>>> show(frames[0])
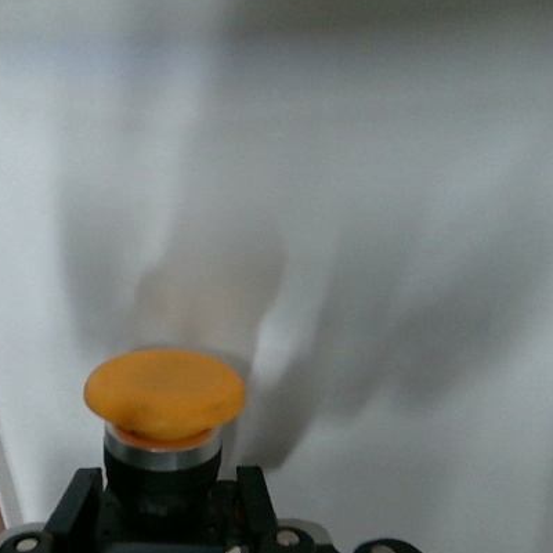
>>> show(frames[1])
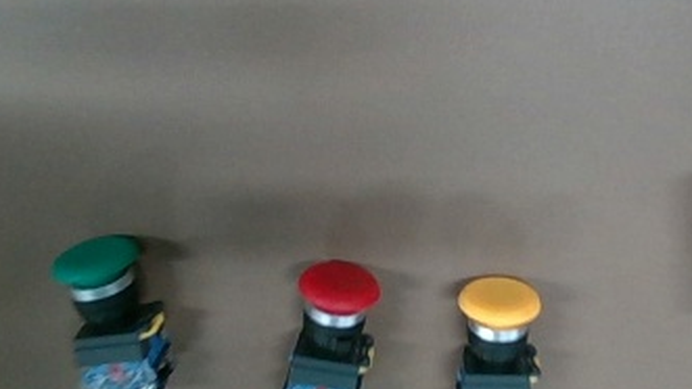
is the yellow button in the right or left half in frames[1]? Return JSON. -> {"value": "right"}
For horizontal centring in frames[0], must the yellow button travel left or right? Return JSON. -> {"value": "right"}
